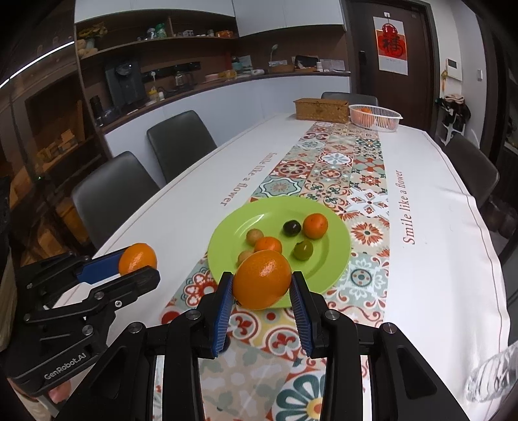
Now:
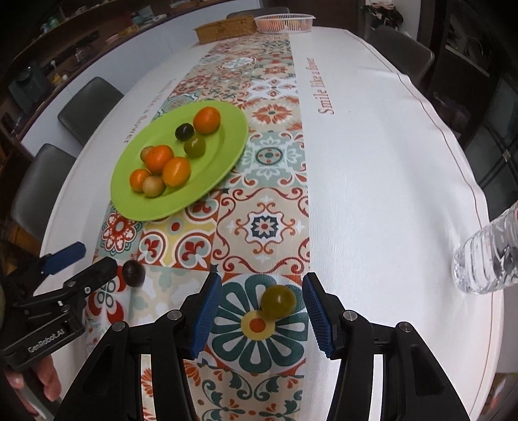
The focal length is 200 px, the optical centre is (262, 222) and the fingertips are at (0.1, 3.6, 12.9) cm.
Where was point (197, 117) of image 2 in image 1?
[309, 220]
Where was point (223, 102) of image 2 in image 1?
[326, 207]
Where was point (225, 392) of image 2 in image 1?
out of view
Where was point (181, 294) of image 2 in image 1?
[262, 372]
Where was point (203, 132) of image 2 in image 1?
[310, 237]
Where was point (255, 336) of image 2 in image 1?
[315, 416]
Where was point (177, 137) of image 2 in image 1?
[284, 230]
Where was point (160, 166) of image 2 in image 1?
[271, 259]
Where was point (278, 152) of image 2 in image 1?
[369, 276]
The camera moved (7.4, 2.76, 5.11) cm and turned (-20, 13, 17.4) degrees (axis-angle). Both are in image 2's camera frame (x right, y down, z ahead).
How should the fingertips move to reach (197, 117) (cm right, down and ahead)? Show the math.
Same point in image 1: (309, 220)
Lens distortion: too large to triangulate
Depth ≈ 23.3 cm
Right of the camera ≈ -8.7 cm
Down from the camera ≈ -14.2 cm
Offset = (right, down, depth) − fingertips = (-8.7, -14.2, 23.3) − (0.1, 3.6, 12.9) = (-8.8, -17.8, 10.4) cm
Between the fingers? no
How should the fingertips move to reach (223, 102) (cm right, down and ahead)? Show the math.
Same point in image 1: (326, 207)
Lens distortion: too large to triangulate
Depth ≈ 26.3 cm
Right of the camera ≈ -5.9 cm
Down from the camera ≈ -18.4 cm
Offset = (right, down, depth) − fingertips = (-5.9, -18.4, 26.3) − (0.1, 3.6, 12.9) = (-6.0, -22.0, 13.4) cm
Between the fingers? no
